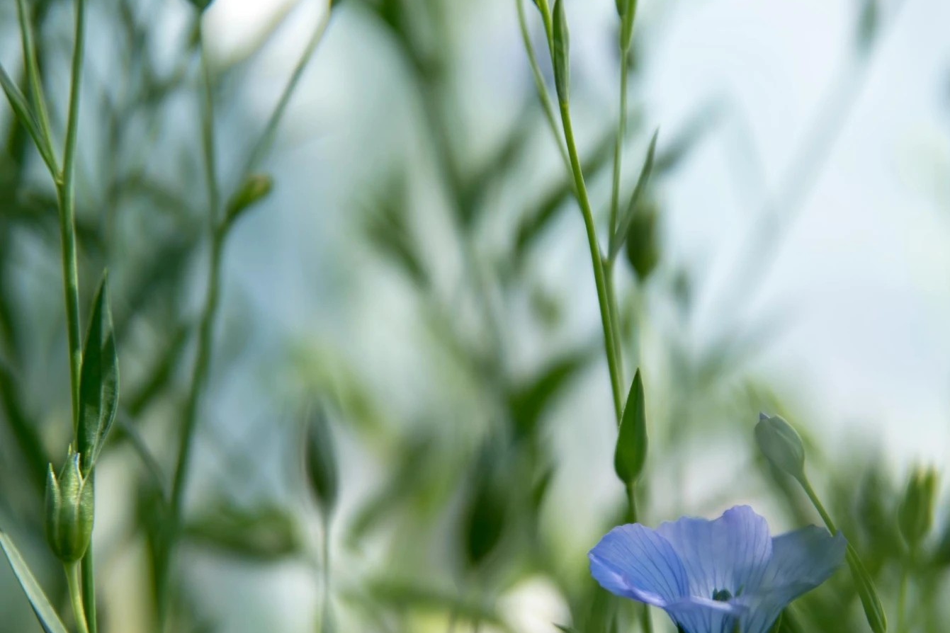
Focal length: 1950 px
Q: Estimate, in the real 3D scene, the distance from the blue flower located at x=720, y=585 to the green leaf located at x=97, y=380.
A: About 7 centimetres
Q: What is the real-world size of the green leaf located at x=97, y=380 at its longest?
A: About 2 centimetres
Q: At what distance from the camera does the green leaf located at x=97, y=380 appear?
A: About 19 centimetres
